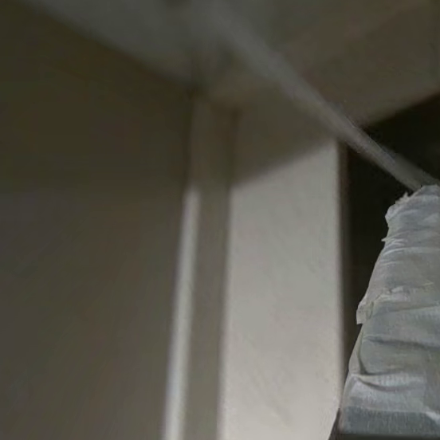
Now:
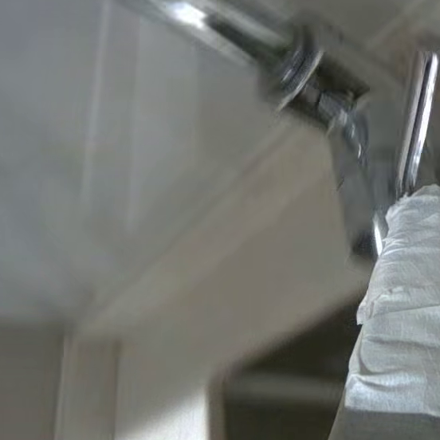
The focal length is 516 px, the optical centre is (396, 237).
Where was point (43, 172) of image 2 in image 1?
out of view
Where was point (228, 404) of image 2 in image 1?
[351, 157]
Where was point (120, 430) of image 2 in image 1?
[240, 179]
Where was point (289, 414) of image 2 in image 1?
[392, 181]
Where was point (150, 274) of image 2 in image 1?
[292, 44]
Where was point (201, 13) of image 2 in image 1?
out of view
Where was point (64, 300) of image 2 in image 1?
[209, 57]
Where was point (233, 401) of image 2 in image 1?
[355, 156]
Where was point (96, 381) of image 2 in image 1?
[219, 138]
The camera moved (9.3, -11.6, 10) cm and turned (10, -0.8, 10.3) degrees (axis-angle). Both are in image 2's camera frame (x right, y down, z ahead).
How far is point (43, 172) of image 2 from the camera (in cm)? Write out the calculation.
Match in image 1: out of view, so can't triangulate
Depth by eye ≈ 34.4 cm
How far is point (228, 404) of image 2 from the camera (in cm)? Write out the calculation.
Match in image 1: (351, 157)
Lens distortion: small
Without the rotation = (351, 157) rotated by (-10, 0.8, -10.3) degrees = (353, 256)
Parallax in y = 256 − 404 = -148 px
Pixels from centre = 256 − 237 = 19 px
Depth = (focal length × move down − pixels from centre × move ahead) ÷ parallax = (516 × (-11.6) − 19 × 10) ÷ (-148) = (-5985.6 − 190) ÷ (-148) = -6175.6 ÷ (-148) = 41.7 cm
